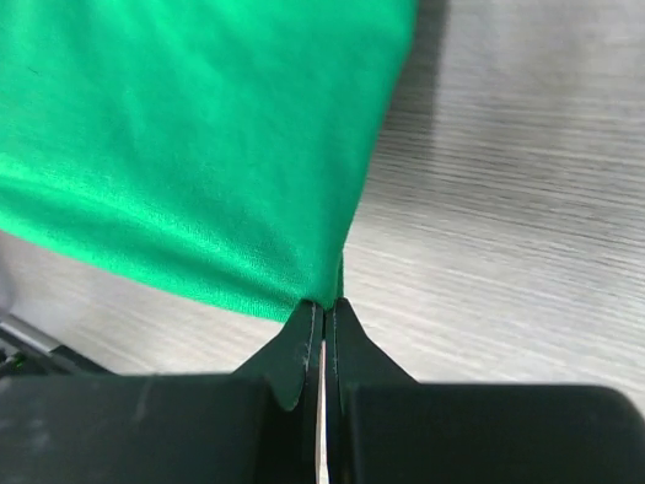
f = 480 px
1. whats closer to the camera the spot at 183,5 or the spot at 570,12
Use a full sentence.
Out of the spot at 183,5 and the spot at 570,12, closest to the camera is the spot at 570,12.
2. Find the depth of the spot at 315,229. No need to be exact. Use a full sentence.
The distance between the lens and the spot at 315,229 is 15 cm.
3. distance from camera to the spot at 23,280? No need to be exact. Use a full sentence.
The z-distance from the camera to the spot at 23,280 is 42 cm.
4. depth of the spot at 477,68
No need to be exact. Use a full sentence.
The photo places the spot at 477,68 at a depth of 15 cm.
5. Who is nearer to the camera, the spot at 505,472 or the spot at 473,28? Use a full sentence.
Of the spot at 505,472 and the spot at 473,28, the one in front from the camera's view is the spot at 505,472.
